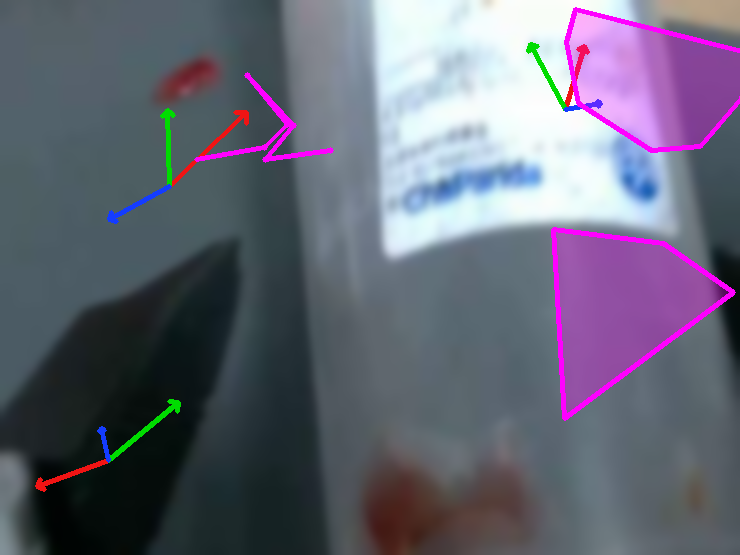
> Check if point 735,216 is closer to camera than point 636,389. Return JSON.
{"value": false}
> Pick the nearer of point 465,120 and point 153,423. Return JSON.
{"value": "point 465,120"}
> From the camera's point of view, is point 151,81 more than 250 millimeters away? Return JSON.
{"value": false}
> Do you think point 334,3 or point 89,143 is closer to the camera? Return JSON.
{"value": "point 334,3"}
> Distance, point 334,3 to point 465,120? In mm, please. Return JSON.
{"value_mm": 31}
